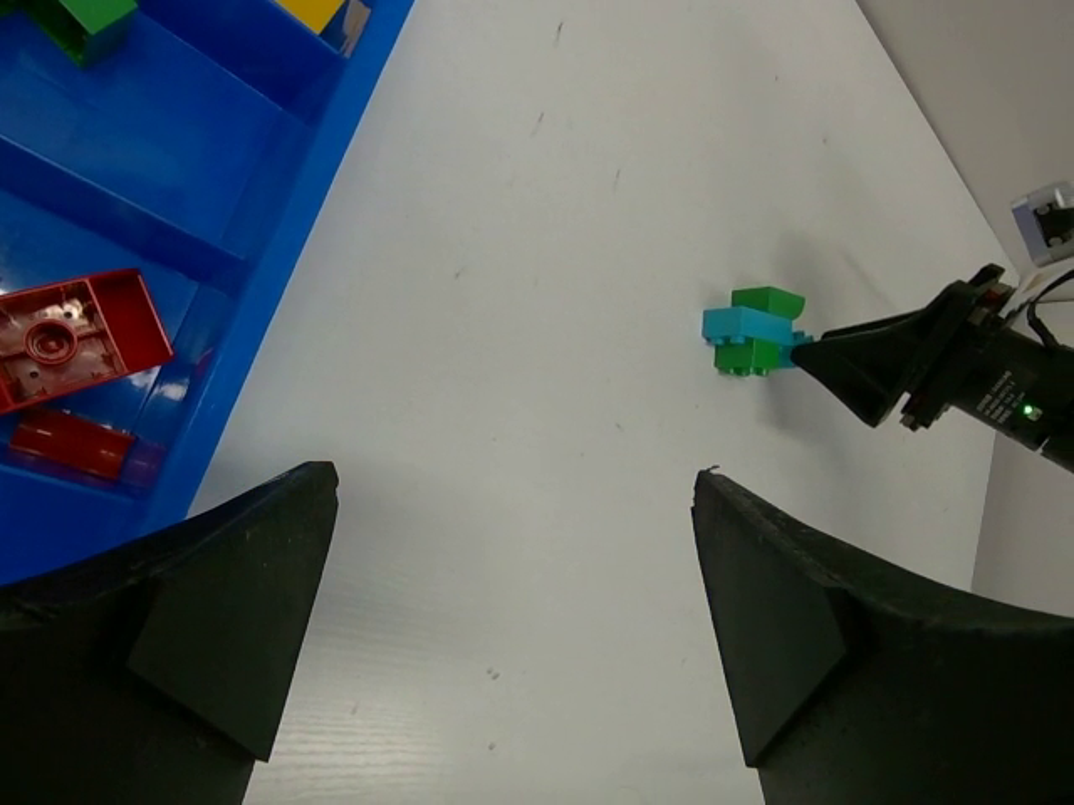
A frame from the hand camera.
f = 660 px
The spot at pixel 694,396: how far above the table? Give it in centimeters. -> 0.0
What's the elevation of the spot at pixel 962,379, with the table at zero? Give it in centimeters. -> 14.1
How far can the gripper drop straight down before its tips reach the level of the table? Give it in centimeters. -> 16.6
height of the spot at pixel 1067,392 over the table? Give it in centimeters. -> 18.7
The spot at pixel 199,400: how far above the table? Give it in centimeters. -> 8.3
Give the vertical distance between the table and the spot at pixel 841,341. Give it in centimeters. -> 7.5
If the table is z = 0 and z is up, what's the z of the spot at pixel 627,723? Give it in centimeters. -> 0.0
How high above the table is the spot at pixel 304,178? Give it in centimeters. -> 8.4
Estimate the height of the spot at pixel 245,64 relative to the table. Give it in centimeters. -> 1.7
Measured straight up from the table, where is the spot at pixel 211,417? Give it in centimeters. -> 8.3
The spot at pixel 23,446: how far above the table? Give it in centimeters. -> 1.9
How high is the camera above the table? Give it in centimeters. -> 28.5
